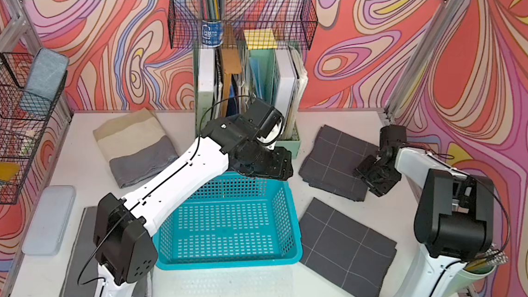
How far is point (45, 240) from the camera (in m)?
0.901
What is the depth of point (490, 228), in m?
0.530
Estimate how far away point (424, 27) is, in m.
1.021
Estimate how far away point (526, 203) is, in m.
0.727
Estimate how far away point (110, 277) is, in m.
0.543
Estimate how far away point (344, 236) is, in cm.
91.8
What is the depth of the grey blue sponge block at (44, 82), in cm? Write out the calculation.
True span ≈ 15.4 cm
Endpoints: (35, 112), (53, 51)
Span in the image = √((53 − 35)² + (112 − 51)²) = 64 px
Focal length ≈ 340 px
Depth = focal length × true span / span in the image = 340 × 15.4 / 64 = 81.8 cm
